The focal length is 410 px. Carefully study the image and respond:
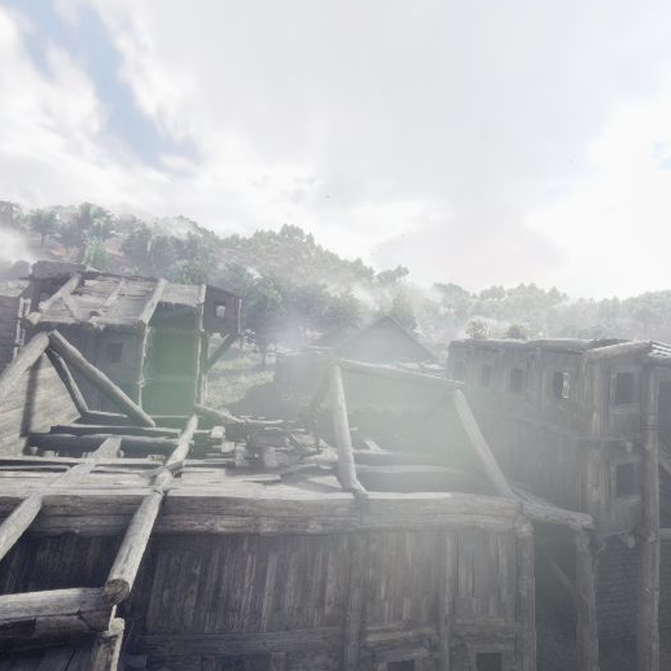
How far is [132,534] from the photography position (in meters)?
8.22

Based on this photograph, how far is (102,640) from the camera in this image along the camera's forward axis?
7.17 m

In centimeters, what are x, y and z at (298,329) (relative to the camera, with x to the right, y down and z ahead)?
(-624, -99, 7394)

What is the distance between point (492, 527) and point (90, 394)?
1946 cm

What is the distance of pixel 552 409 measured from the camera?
14.0 meters

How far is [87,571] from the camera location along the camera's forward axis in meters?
9.18

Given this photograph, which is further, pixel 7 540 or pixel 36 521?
pixel 36 521

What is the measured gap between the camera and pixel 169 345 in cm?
2692

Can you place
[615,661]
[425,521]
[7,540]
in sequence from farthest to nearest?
[615,661], [425,521], [7,540]

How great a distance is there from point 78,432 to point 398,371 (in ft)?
37.3

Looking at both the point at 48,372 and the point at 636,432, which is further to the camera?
the point at 48,372

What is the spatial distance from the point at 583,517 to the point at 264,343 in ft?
122

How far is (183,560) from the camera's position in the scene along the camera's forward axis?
378 inches

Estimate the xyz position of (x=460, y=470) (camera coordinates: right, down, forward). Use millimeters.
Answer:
(4186, 4488, 13680)

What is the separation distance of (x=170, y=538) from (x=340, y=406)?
229 inches

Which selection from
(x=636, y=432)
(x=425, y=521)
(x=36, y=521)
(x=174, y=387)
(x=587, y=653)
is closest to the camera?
(x=36, y=521)

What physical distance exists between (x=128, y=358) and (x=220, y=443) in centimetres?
1045

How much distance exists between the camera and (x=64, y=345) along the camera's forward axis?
538 inches

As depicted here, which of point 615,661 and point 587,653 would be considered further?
point 615,661

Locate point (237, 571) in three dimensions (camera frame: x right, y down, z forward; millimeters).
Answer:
(-2176, 5376, 9827)

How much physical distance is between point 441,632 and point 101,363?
19.1 meters

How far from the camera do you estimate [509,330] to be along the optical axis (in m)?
32.5

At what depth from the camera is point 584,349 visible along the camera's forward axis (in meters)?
12.8
